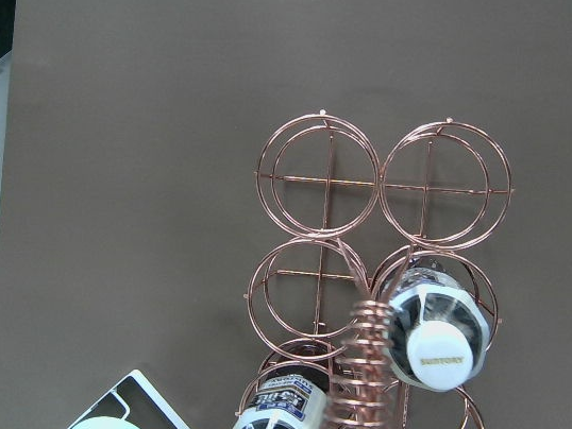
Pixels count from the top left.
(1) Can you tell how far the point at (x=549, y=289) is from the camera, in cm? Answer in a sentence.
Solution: The camera is separated from the point at (x=549, y=289) by 43.5 cm.
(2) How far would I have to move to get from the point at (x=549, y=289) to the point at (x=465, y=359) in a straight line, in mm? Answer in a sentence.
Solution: Measured in 3D, the distance from the point at (x=549, y=289) to the point at (x=465, y=359) is 233 mm.
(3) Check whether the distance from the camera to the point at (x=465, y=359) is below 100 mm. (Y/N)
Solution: N
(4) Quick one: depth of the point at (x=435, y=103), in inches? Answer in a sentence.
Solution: The point at (x=435, y=103) sits 17.5 in from the camera.
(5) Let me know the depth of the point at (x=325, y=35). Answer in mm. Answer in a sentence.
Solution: The distance from the camera to the point at (x=325, y=35) is 453 mm.
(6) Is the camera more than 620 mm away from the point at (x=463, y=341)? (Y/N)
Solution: N
